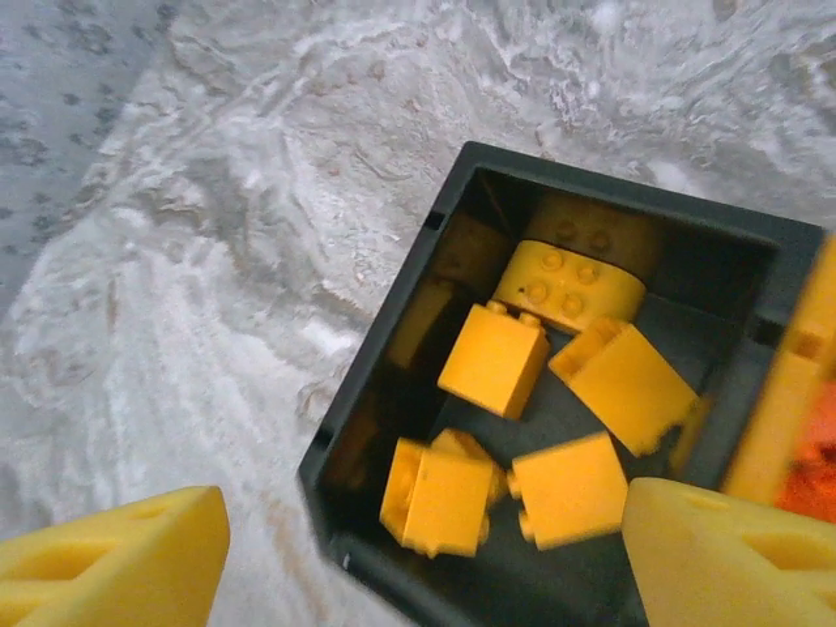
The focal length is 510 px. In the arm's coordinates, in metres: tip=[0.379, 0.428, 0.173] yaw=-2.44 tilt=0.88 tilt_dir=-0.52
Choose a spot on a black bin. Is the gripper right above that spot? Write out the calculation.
Black bin: at (392, 392)
Where the gripper would land: (541, 505)
Offset right in the picture: about -0.049 m
Offset up in the picture: about 0.043 m
Picture right, in the arm's axes = (cos(yaw), sin(yaw)) = (cos(-2.44), sin(-2.44)) = (-0.764, -0.645)
Picture up, in the arm's axes = (-sin(yaw), cos(yaw)) = (0.645, -0.764)
Move = offset right * picture right + offset up * picture up = -0.049 * (-0.764, -0.645) + 0.043 * (0.645, -0.764) = (0.065, -0.001) m
New position = tip + move = (0.379, 0.428) + (0.065, -0.001) = (0.444, 0.427) m
Distance to move = sqrt(0.065^2 + (-0.001)^2) = 0.065 m
Lined up (within 0.02 m)? 0.065 >= 0.02, so no
